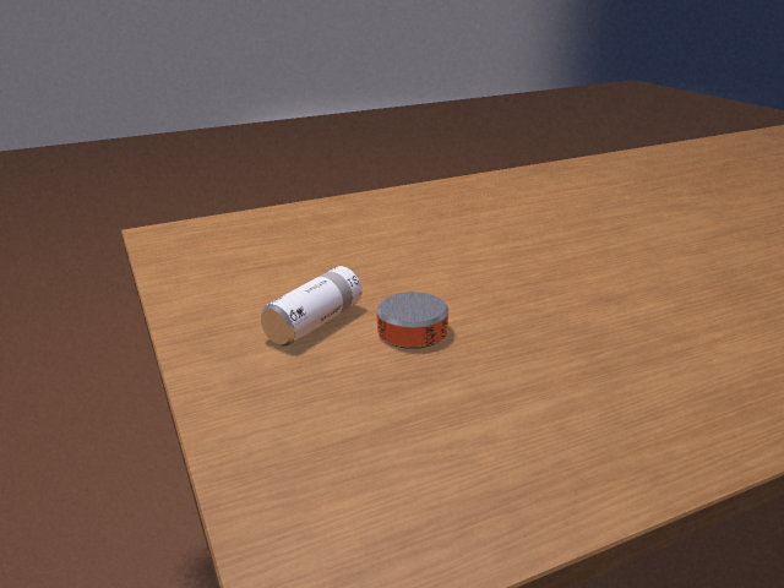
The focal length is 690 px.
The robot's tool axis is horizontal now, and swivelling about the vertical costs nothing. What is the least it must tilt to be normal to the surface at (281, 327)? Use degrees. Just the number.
1
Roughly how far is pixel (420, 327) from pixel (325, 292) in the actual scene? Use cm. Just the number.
12.8
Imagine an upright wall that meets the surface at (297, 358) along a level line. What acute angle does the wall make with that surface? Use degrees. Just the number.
90
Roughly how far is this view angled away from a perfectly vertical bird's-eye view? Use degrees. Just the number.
64
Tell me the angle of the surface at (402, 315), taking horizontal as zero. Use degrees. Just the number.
1
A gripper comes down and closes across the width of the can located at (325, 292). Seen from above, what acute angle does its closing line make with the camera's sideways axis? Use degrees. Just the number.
36
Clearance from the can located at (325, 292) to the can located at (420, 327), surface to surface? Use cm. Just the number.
4.4
